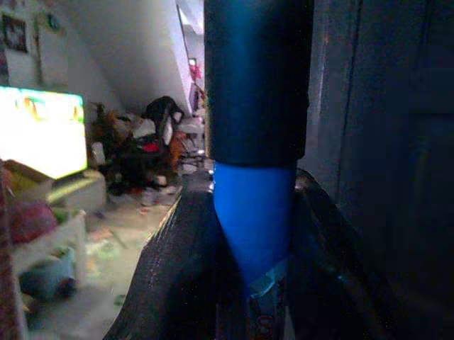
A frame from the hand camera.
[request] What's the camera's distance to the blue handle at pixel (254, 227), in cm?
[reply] 6.6 centimeters
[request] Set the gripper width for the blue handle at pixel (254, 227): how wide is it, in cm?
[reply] 1.6 centimeters
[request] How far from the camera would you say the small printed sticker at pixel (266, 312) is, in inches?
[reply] 2.9 inches
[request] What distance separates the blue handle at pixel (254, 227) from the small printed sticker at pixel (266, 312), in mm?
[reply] 25 millimeters
